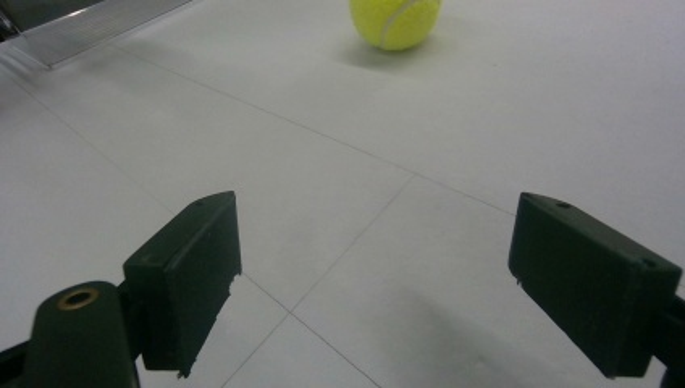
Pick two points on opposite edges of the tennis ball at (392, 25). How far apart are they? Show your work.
Physical span ≈ 5.5 cm
Opposite edges: (356, 25), (433, 25)
Span in pixels = 433 - 356 = 77 px
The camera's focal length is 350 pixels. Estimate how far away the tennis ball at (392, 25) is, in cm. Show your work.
Distance from the camera = focal length × physical span / span in pixels = 350 × 5.5 / 77 = 25.0 cm
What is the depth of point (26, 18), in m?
0.353
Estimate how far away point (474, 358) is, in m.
0.120
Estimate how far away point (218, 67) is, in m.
0.303
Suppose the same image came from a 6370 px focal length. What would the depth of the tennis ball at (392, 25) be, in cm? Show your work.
Distance from the camera = focal length × physical span / span in pixels = 6370 × 5.5 / 77 = 455.0 cm
